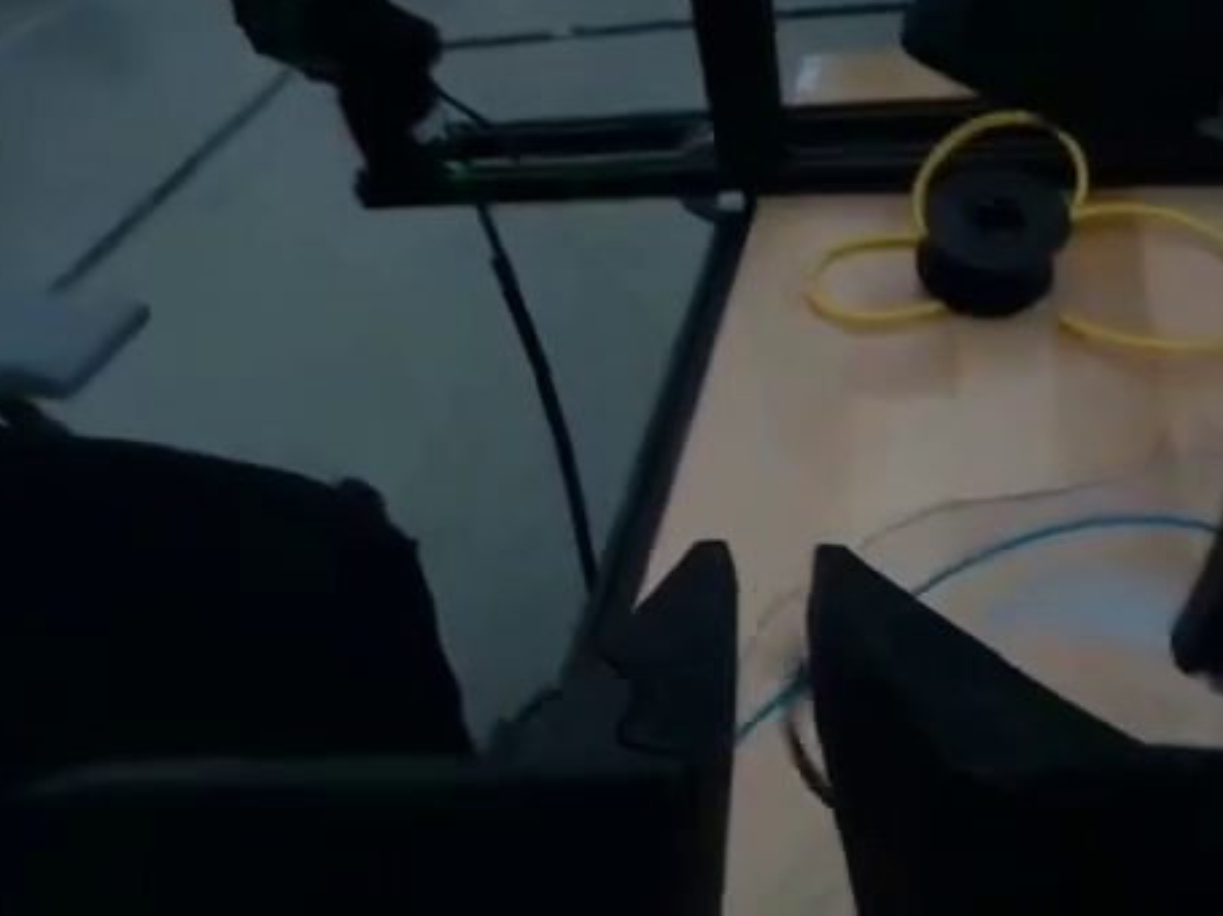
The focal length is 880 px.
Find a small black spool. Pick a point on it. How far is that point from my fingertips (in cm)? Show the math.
Where the fingertips would meet: at (761, 583), depth: about 10.9 cm
Small black spool: at (998, 211), depth: about 41.9 cm
Ahead = object depth - fingertip depth = 41.9 - 10.9 = 31.0 cm
Right of the fingertips: about 14.4 cm
Down from the fingertips: about -12.5 cm
Total distance = sqrt(ahead^2 + right^2 + down^2) = sqrt(31.0^2 + 14.4^2 + (-12.5)^2) = 36.4 cm
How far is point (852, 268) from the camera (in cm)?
46.6
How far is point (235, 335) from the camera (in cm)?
182.9
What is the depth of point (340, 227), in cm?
205.6
